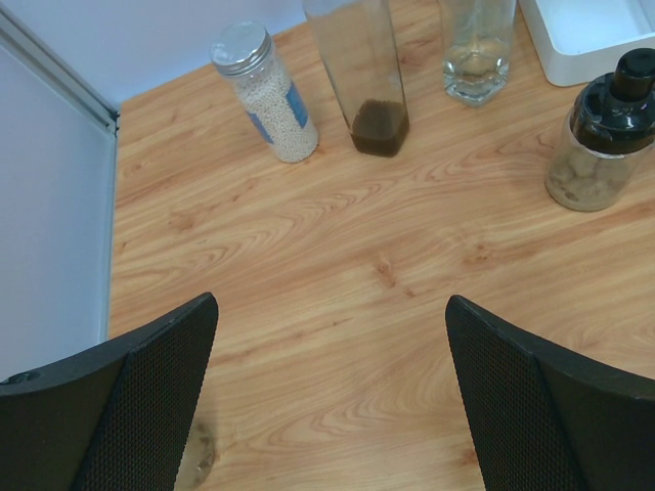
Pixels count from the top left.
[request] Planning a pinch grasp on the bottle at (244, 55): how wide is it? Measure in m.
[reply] ~0.06 meters
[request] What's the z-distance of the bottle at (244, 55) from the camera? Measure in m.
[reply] ~0.35 meters
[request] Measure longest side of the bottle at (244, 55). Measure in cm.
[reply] ~16 centimeters
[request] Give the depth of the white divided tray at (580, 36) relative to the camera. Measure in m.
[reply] ~0.43 meters
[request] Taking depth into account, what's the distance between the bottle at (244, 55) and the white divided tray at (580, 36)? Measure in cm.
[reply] ~36 centimeters
